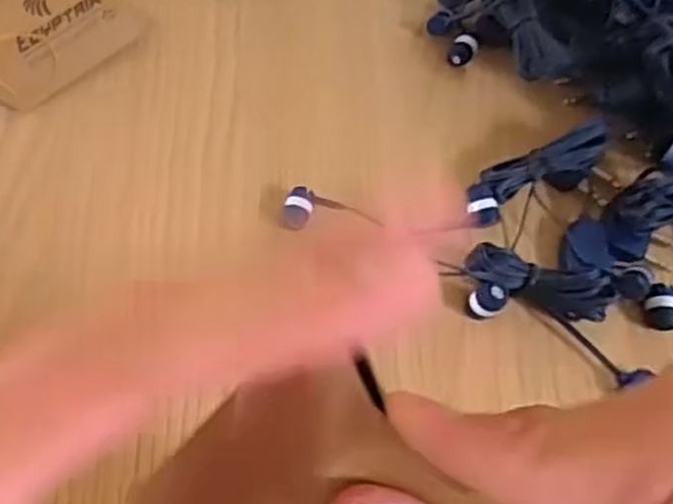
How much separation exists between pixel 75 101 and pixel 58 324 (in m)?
0.110

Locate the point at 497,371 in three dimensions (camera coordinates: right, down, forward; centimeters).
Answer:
(6.1, 4.9, 32.3)

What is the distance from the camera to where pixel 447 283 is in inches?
12.90

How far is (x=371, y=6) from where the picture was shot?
0.395 meters

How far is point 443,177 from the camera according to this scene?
35.3cm

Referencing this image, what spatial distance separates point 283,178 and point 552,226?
4.68 inches

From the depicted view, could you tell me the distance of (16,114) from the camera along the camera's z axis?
0.308 metres

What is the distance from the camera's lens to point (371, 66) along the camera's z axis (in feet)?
1.237

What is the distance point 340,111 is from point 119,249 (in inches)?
5.02

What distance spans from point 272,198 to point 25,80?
127mm

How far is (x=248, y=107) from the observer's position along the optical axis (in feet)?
1.134

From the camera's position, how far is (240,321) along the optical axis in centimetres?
29.7

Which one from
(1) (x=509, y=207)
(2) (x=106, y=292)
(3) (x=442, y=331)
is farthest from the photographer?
(1) (x=509, y=207)

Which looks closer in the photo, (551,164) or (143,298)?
(143,298)

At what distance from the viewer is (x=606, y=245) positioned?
351mm

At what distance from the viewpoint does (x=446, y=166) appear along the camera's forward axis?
35.7 cm

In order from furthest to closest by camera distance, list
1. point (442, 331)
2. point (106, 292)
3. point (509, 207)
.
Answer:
point (509, 207) > point (442, 331) > point (106, 292)

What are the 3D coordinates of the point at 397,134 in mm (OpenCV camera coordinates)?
(25, -55, 361)

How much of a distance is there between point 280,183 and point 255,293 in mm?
55

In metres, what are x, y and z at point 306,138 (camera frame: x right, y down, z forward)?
(-0.015, -0.053, 0.345)

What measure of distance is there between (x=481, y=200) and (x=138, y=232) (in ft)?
0.492

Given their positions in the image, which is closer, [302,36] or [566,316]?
[566,316]
